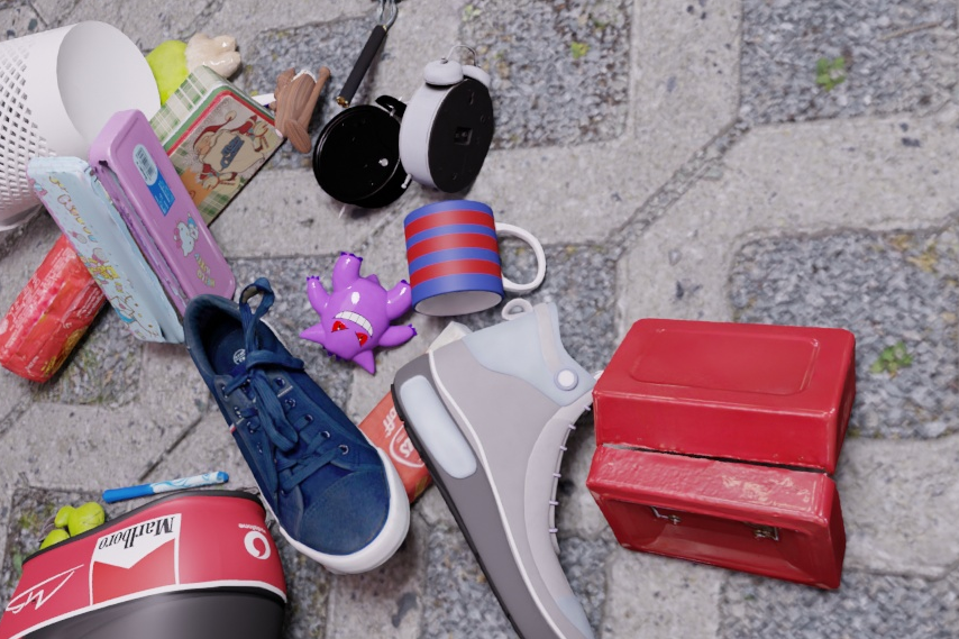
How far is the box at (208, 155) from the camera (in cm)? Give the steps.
Edges: (269, 107), (189, 195)
Actual size parallel to the image plane ≈ 11.2 cm
Size in pixels = sqrt((269 - 189)^2 + (195 - 107)^2) = 119 px
Focal length ≈ 1030 px
Depth = focal length * actual size / size in pixels = 1030 * 11.2 / 119 = 96.9 cm
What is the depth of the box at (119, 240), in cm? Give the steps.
Edges: (70, 156), (178, 343)
Actual size parallel to the image plane ≈ 19.3 cm
Size in pixels = sqrt((178 - 70)^2 + (343 - 156)^2) = 216 px
Depth = focal length * actual size / size in pixels = 1030 * 19.3 / 216 = 92.0 cm
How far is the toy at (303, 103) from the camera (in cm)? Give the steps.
Edges: (326, 66), (302, 153)
Actual size parallel to the image plane ≈ 8.4 cm
Size in pixels = sqrt((326 - 302)^2 + (153 - 66)^2) = 90 px
Depth = focal length * actual size / size in pixels = 1030 * 8.4 / 90 = 96.1 cm
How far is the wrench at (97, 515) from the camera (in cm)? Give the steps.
Edges: (44, 536), (258, 497)
Actual size parallel to the image plane ≈ 20.6 cm
Size in pixels = sqrt((258 - 44)^2 + (536 - 497)^2) = 218 px
Depth = focal length * actual size / size in pixels = 1030 * 20.6 / 218 = 97.3 cm
